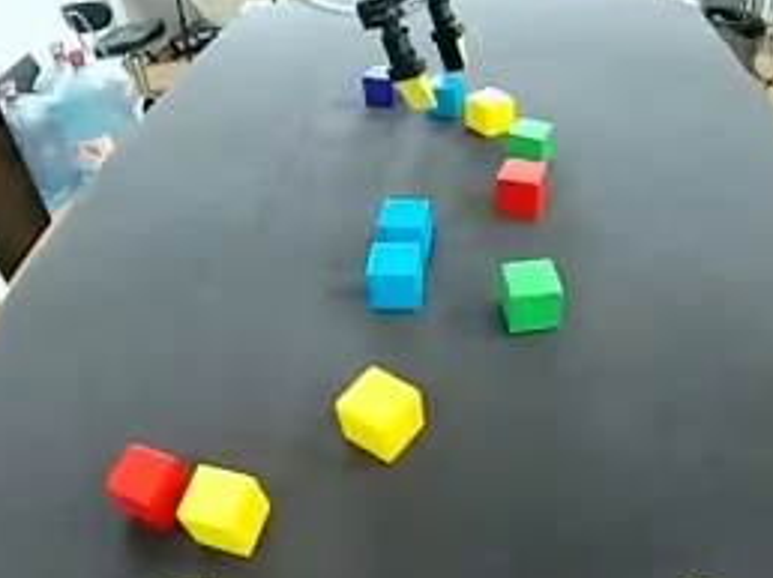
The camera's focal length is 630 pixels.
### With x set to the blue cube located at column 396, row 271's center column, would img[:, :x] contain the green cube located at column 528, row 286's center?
no

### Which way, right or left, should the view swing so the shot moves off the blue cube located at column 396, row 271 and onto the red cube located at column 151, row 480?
left

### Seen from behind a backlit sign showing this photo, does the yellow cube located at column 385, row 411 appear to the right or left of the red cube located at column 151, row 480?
left

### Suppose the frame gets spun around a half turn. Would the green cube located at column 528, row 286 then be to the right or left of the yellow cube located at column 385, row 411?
left

